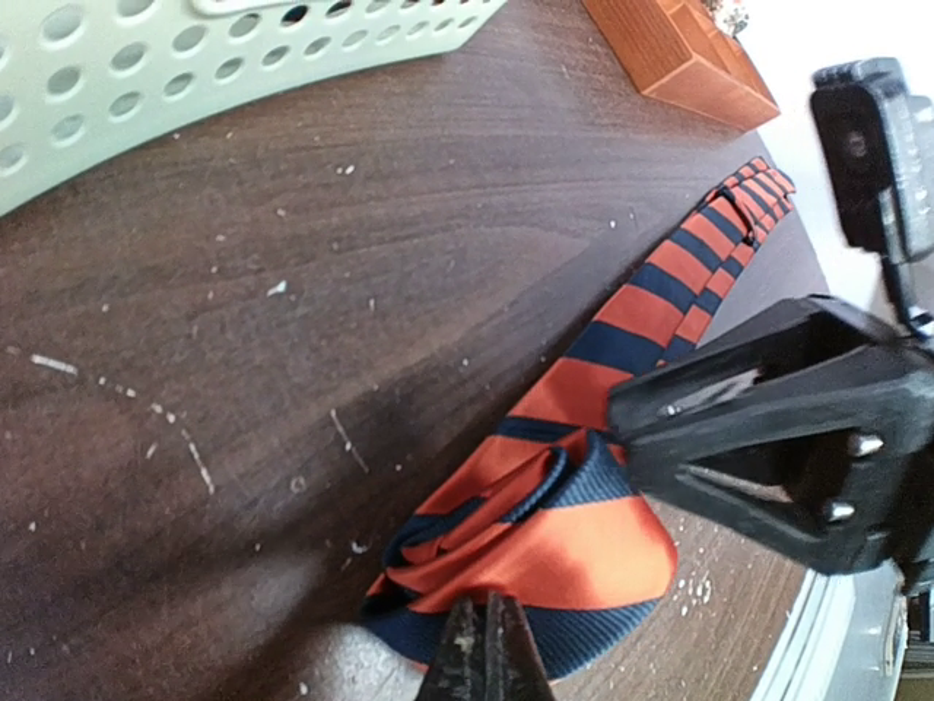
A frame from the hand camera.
**How far sideways, vertically and forward or back is the striped necktie near (540, 522) from the tool tip?**
10 mm to the right, 23 mm up, 6 mm forward

**How big is the sideways gap from the hand to the pale slotted basket near (102, 76), and which way?**
78 mm to the left

**Along the approach axis only, how far from the fingertips to the pale slotted basket near (102, 76)?**
21 mm

**Wrist camera view: which way, up or down, to aim the gripper at the pale slotted basket near (102, 76)?**
up

